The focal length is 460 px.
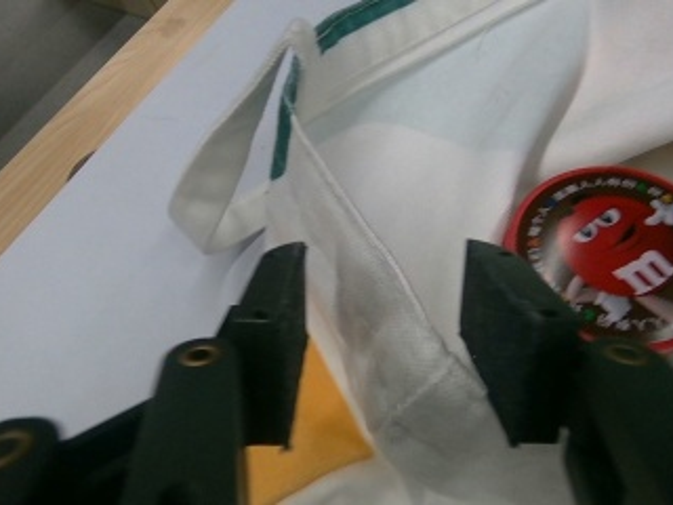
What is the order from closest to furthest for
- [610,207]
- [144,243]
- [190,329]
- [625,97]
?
[610,207]
[625,97]
[190,329]
[144,243]

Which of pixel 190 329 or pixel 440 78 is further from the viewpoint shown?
pixel 190 329

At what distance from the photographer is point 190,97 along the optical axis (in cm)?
32.2

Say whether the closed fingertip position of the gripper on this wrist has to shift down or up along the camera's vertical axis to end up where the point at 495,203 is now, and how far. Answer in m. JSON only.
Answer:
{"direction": "up", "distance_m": 0.026}

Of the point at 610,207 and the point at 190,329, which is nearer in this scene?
the point at 610,207

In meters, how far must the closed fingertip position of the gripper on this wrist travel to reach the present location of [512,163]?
0.102

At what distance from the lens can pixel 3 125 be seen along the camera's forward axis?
1329 mm

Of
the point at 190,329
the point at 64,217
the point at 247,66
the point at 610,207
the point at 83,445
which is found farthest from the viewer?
the point at 247,66

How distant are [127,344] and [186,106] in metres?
0.169

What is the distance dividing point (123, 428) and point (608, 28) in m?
0.258

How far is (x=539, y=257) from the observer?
0.144 m

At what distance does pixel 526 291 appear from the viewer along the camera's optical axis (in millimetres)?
80

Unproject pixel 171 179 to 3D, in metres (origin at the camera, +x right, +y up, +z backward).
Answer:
(-0.105, 0.046, -0.290)

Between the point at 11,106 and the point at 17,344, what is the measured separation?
145.0 cm

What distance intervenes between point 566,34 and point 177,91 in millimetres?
251

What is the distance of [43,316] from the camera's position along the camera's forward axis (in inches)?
10.33

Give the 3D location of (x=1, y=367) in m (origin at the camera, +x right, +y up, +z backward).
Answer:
(-0.187, -0.064, -0.252)

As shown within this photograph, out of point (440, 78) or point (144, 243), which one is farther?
point (144, 243)

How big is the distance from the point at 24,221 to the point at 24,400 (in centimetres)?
14.7

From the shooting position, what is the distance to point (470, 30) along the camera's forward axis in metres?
0.218

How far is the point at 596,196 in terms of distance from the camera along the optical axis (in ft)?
0.489

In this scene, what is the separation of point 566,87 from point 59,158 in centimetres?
35.1

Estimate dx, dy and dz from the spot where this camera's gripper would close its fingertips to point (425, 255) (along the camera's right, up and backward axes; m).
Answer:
(0.025, 0.005, -0.072)

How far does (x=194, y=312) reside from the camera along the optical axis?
0.244 m

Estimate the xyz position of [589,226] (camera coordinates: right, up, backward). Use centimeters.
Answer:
(8.1, 0.8, -14.5)

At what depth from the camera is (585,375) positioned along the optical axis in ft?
0.216

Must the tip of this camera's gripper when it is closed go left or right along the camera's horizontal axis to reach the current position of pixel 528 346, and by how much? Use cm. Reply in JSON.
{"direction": "right", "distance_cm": 2.0}
